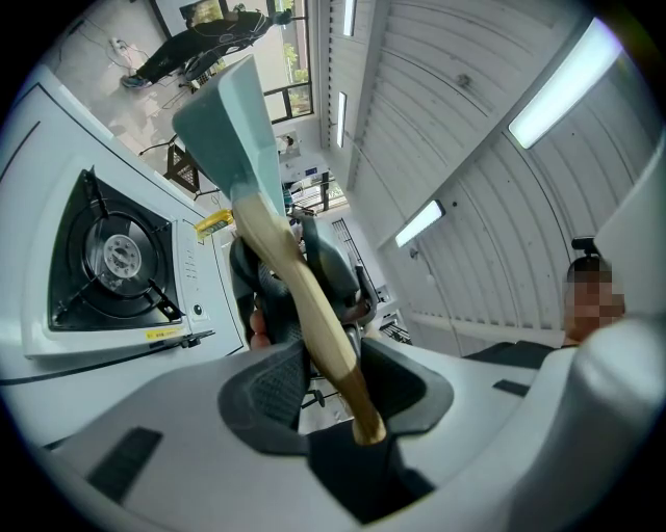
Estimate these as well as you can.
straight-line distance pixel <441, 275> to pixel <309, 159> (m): 4.6
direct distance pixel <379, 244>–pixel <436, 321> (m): 2.1
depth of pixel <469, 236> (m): 1.5
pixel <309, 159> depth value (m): 4.2
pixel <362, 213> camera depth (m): 4.1
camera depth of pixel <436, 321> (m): 2.6
